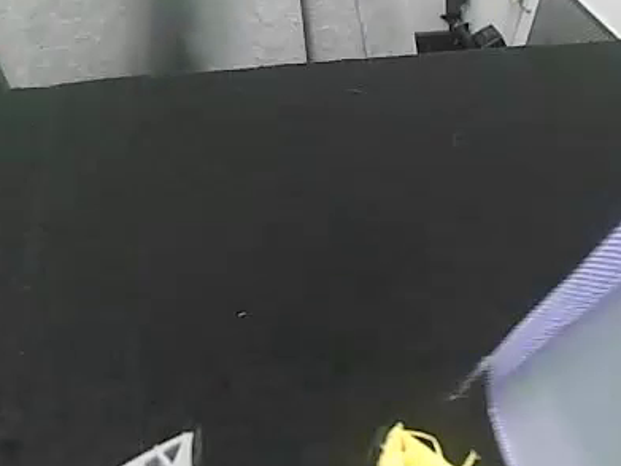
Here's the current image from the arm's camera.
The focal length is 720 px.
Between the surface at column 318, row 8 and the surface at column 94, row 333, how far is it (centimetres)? Estimated: 40.8 cm.
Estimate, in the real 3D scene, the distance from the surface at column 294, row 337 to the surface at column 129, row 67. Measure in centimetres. My estimate is 38.0 cm.
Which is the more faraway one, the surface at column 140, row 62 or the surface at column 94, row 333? The surface at column 140, row 62 is the farther one.
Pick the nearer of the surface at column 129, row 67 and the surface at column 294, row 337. The surface at column 294, row 337, it seems.
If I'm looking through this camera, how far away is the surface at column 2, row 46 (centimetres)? I'd estimate 58.5 cm.
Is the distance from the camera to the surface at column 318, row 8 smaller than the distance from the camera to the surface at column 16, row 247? No.
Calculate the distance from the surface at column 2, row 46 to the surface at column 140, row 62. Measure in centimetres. 11.4 cm or so.
